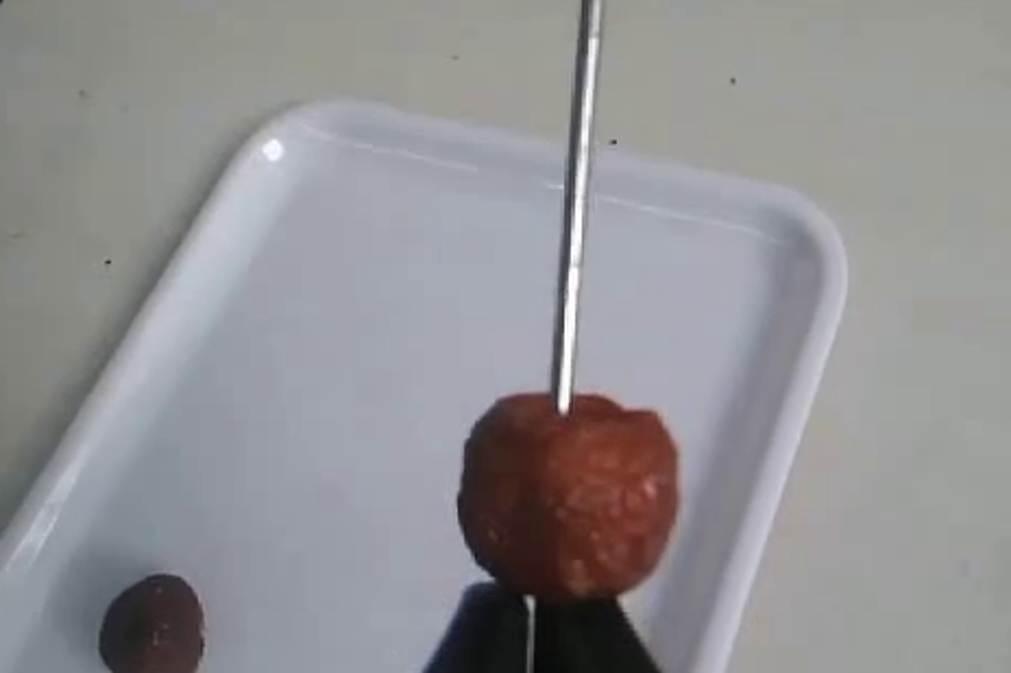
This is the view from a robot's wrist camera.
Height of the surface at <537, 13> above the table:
0.0cm
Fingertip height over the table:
13.7cm
